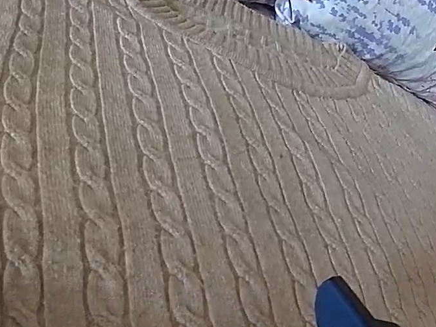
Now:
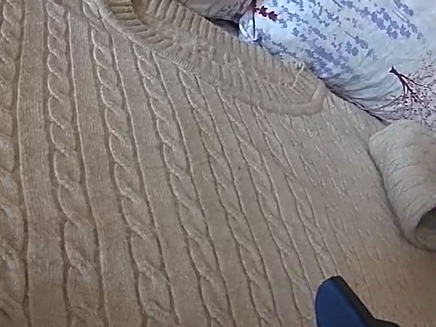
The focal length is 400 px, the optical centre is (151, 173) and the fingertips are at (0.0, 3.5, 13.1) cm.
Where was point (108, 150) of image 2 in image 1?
[135, 141]
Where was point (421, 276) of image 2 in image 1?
out of view
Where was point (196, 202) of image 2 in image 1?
[234, 194]
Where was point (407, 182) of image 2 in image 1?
out of view
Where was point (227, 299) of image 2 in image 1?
[269, 302]
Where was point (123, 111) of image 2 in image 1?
[152, 100]
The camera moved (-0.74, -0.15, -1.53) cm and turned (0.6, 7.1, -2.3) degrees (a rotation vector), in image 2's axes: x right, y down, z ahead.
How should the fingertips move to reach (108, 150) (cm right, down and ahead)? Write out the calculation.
Match in image 1: (135, 141)
Lens distortion: small
Without the rotation = (135, 141) rotated by (-0.6, -7.1, 2.3) degrees = (86, 143)
Disparity in x = 86 - 108 = -22 px
Pixels from centre = 86 - 151 = -65 px
Depth = (focal length * move right - pixels from centre * move ahead) / disparity = (400 * (-0.74) - (-65) * (-1.53)) / (-22) = (-296 - 99.45) / (-22) = -395.45 / (-22) = 18.0 cm
Right of the camera = (x - centre x) * depth / focal length = (108 - 151) * 18.0 / 400 = -1.9 cm
Down from the camera = (y - centre y) * depth / focal length = (150 - 173) * 18.0 / 400 = -1.0 cm
From the fingertips = (right, down, depth) - fingertips = (-1.9, -1.0, 18.0) - (0.0, 3.5, 13.1) = (-1.9, -4.5, 4.9) cm
If I closed now, would that point be between the fingertips? no
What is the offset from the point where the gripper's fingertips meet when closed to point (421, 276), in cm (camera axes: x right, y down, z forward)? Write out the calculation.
Match in image 1: out of view, so can't triangulate
Depth by eye ~ 24.4 cm
Right of the camera ~ 20.3 cm
Down from the camera ~ 7.7 cm
From the fingertips = (right, down, depth) - fingertips = (20.3, 7.7, 24.4) - (0.0, 3.5, 13.1) = (20.3, 4.2, 11.3) cm
If I closed now, would that point be between the fingertips? no
